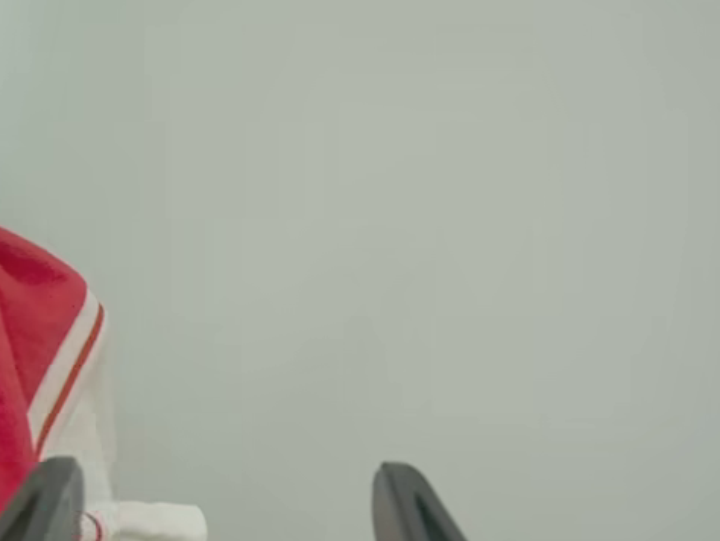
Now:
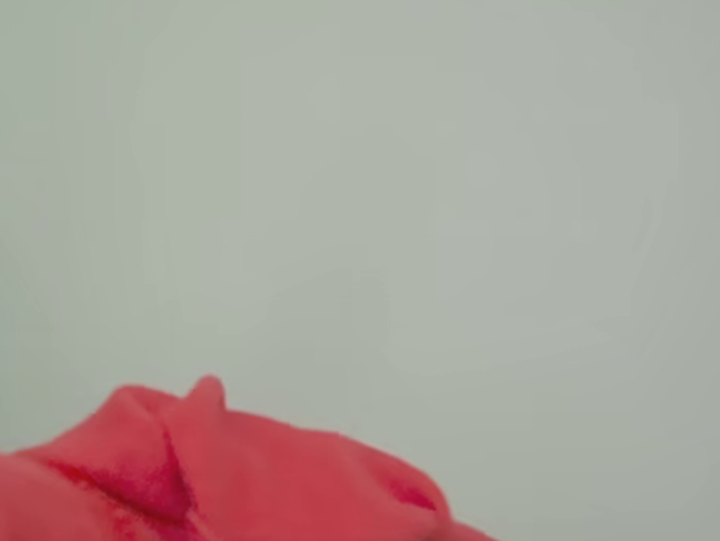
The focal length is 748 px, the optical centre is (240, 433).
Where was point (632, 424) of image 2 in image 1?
[585, 468]
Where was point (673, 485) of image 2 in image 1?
[615, 527]
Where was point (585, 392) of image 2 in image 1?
[546, 435]
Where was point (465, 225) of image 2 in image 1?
[457, 271]
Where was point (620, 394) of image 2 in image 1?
[577, 439]
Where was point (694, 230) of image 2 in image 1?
[659, 301]
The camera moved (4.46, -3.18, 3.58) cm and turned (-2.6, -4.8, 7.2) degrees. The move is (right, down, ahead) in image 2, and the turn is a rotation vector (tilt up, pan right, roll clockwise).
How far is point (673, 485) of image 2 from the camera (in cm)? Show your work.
In image 1: (615, 527)
Lens distortion: small
Without the rotation = (615, 527) rotated by (2.6, 4.8, -7.2) degrees = (703, 443)
Parallax in y = 443 - 485 = -42 px
Pixels from centre = 443 - 433 = 10 px
Depth = (focal length * move down - pixels from centre * move ahead) / parallax = (748 * (-3.18) - 10 * 3.58) / (-42) = (-2378.64 - 35.8) / (-42) = -2414.44 / (-42) = 57.5 cm
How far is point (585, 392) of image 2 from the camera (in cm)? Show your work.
In image 1: (546, 435)
Lens distortion: small
Without the rotation = (546, 435) rotated by (2.6, 4.8, -7.2) degrees = (618, 356)
Parallax in y = 356 - 392 = -36 px
Pixels from centre = 356 - 433 = -77 px
Depth = (focal length * move down - pixels from centre * move ahead) / parallax = (748 * (-3.18) - (-77) * 3.58) / (-36) = (-2378.64 - (-275.66)) / (-36) = -2102.98 / (-36) = 58.4 cm
